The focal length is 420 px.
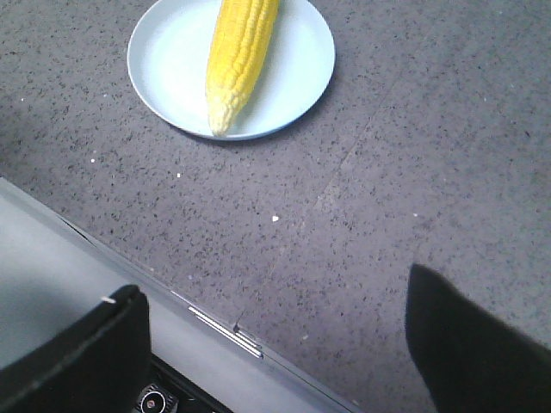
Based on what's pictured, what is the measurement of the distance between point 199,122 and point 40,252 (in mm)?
1028

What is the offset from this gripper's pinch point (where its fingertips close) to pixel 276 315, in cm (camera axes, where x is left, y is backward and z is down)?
(0.0, -19.0, 5.4)

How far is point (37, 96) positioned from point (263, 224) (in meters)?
0.234

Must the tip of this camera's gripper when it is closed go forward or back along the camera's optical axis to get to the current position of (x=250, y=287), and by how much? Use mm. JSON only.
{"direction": "forward", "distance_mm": 198}

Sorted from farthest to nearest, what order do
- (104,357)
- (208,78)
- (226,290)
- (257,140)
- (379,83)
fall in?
(379,83) → (257,140) → (208,78) → (226,290) → (104,357)

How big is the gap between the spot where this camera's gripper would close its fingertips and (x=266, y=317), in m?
0.198

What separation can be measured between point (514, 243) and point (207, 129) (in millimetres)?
262

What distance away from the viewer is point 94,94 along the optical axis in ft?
1.256

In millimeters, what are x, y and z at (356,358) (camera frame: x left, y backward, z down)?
(-58, -296, 112)

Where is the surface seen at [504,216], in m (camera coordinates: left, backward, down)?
(-0.185, -0.342, 0.016)

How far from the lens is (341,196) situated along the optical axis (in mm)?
346

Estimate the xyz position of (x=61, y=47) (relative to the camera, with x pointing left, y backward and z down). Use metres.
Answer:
(0.199, -0.403, -0.140)

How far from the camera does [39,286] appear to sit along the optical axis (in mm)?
1147

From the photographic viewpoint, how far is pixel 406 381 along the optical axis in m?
0.291

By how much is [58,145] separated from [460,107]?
35.2cm

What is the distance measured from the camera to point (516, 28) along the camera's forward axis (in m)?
0.426

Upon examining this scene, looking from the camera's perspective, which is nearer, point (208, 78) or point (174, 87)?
point (208, 78)

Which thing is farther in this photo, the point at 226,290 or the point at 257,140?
the point at 257,140

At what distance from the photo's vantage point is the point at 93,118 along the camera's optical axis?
1.222ft

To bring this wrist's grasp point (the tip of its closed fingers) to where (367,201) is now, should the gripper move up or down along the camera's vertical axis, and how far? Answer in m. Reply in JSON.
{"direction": "up", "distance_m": 0.028}

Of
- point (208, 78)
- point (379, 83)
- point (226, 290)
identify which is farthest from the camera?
point (379, 83)

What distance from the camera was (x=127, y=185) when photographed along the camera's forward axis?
13.65 inches

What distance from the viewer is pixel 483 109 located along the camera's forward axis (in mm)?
384

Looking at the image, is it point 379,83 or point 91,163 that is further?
point 379,83

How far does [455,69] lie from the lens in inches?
15.85

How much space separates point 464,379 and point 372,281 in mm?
235

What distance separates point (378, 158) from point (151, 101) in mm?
201
